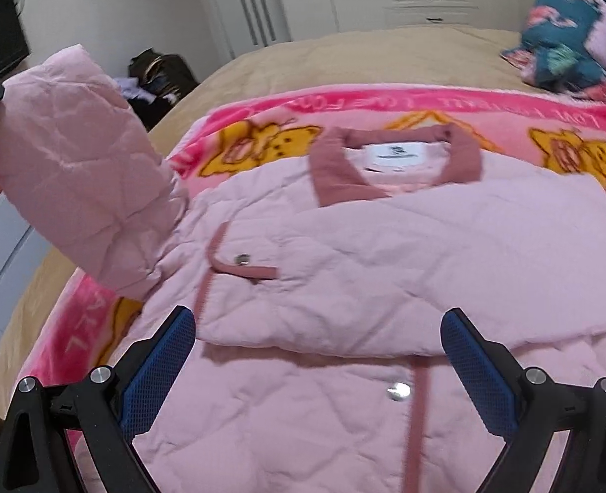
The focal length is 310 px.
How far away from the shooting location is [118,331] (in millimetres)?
324

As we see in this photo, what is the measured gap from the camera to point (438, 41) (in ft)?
3.049

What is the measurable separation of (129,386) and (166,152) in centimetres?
72.2

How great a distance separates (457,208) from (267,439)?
25.9 centimetres

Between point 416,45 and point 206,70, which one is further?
point 206,70

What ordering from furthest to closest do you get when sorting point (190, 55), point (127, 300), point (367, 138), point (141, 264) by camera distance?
point (190, 55), point (367, 138), point (127, 300), point (141, 264)

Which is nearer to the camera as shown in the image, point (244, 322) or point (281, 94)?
point (244, 322)

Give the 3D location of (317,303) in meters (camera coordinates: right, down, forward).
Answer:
(0.011, 0.044, 0.233)

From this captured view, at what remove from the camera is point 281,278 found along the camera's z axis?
0.865 feet

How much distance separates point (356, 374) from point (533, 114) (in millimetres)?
586

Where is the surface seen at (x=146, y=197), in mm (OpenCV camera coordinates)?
(-189, -56, 329)

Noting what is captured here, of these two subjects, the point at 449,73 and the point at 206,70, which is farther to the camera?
the point at 206,70

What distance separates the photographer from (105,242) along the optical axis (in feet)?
0.936

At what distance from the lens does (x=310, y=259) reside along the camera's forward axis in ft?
0.871

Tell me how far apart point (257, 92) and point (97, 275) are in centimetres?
72.7

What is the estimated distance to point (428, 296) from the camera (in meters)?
0.208

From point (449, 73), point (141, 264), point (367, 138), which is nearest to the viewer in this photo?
point (141, 264)

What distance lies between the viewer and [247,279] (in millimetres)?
272

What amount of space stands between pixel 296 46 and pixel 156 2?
1793 millimetres

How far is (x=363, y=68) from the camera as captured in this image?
2.588 feet

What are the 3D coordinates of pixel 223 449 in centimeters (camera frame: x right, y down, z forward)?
(-6.3, 15.7, 19.1)

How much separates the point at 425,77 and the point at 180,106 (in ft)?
2.648

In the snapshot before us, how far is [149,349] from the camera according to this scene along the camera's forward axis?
82 millimetres
